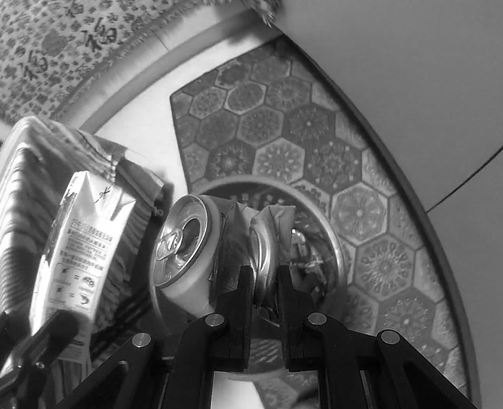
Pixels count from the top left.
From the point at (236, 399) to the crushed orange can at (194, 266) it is 55.4cm.
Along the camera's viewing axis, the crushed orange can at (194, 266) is 10.1cm out.
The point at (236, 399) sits 43.2cm from the camera.
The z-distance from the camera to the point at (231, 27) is 73.3cm.
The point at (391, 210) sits 44.5cm from the camera.
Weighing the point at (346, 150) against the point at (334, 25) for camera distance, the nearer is the point at (334, 25).
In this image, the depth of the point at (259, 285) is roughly 11.0cm.
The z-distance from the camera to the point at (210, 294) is 10.5cm.
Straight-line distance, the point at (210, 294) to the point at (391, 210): 46.6cm.
